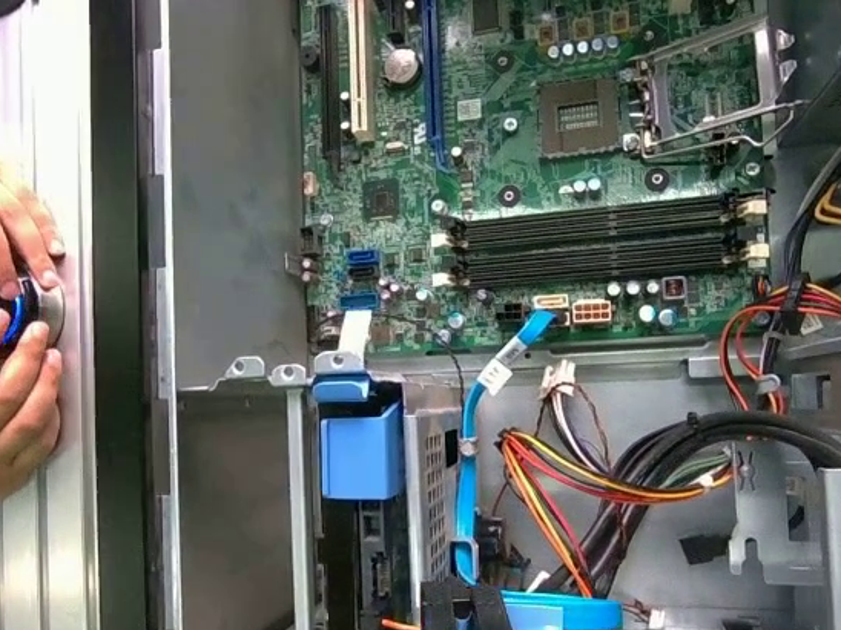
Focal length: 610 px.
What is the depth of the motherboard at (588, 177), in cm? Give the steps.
Actual size ≈ 24.2 cm
Endpoints: (304, 177), (768, 177)
Size in the image = 768 − 304 = 464 px
Depth = focal length × actual size ÷ size in the image = 610 × 24.2 ÷ 464 = 31.8 cm
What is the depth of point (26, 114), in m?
0.426
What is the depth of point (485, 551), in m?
0.298
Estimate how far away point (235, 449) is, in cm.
27.8
